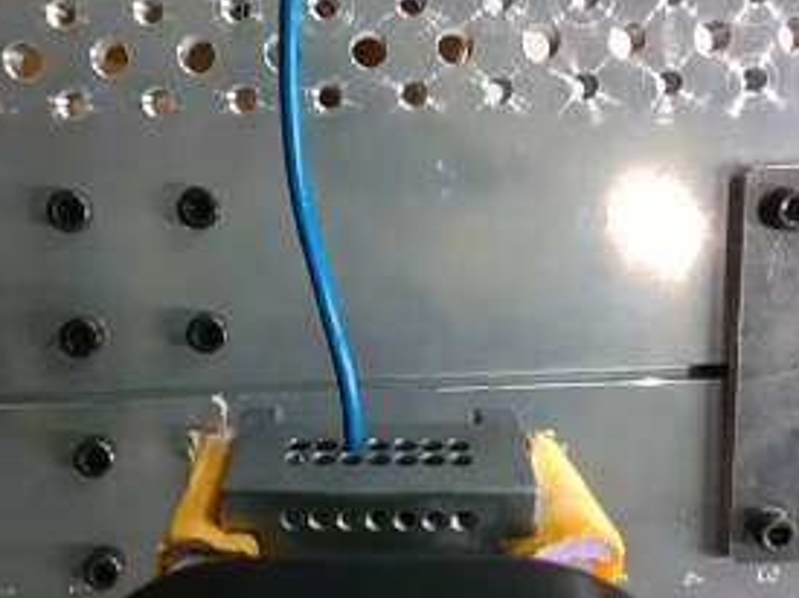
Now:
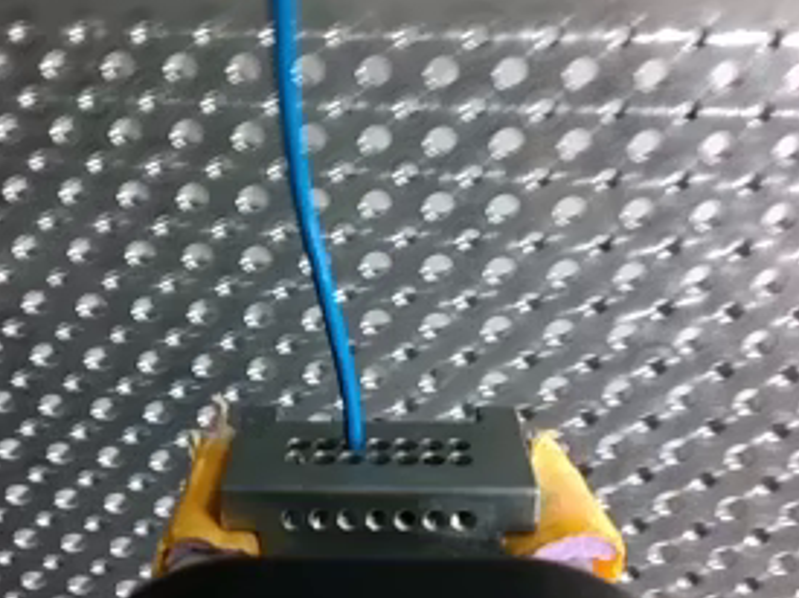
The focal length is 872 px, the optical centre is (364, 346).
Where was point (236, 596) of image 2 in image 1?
on the gripper
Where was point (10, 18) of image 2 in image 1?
out of view
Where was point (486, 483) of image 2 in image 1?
moved
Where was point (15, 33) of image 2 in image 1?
out of view
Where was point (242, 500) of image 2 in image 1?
on the gripper
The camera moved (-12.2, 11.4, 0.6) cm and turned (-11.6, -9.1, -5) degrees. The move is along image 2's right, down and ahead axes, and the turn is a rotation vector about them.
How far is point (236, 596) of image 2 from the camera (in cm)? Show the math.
In image 1: it moves with the camera, so can't triangulate
Depth by eye ≈ 7.9 cm
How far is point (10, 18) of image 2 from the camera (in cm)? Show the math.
In image 1: out of view, so can't triangulate
Depth by eye ≈ 27.1 cm
